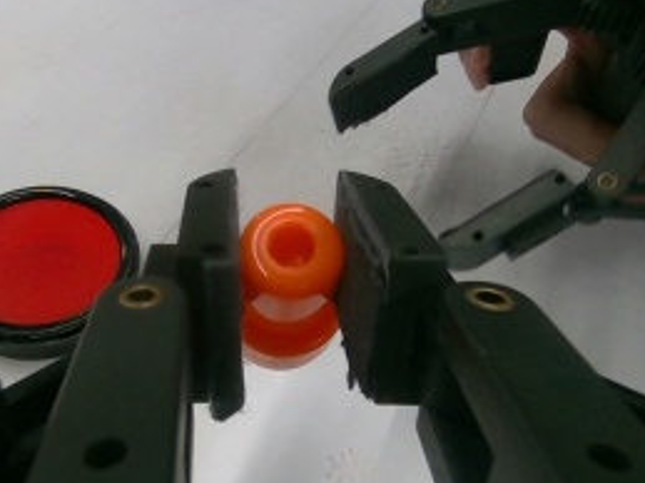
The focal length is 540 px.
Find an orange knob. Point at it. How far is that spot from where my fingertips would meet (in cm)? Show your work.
Where the fingertips would meet: at (272, 245), depth ≈ 10.8 cm
Orange knob: at (290, 237), depth ≈ 10.4 cm
Ahead = object depth − fingertip depth = 10.4 − 10.8 = -0.4 cm
Right of the fingertips ≈ 0.3 cm
Down from the fingertips ≈ -0.1 cm
Total distance = √(ahead² + right² + down²) = √((-0.4)² + 0.3² + (-0.1)²) = 0.5 cm
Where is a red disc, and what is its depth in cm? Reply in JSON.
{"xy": [38, 265], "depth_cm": 19.0}
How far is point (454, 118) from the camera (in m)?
0.295
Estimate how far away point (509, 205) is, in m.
0.150
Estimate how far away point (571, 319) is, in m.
0.226
